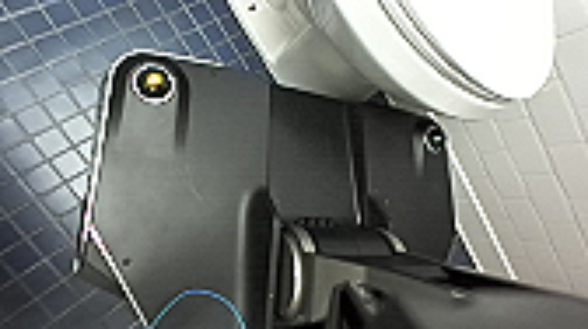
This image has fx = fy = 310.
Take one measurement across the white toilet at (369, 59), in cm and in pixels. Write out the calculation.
Physical size ≈ 56.8 cm
Opposite edges: (264, 59), (551, 59)
Size in the image = 551 - 264 = 287 px
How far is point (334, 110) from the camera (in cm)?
61.0
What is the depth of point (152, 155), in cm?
40.3
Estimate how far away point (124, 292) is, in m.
0.406
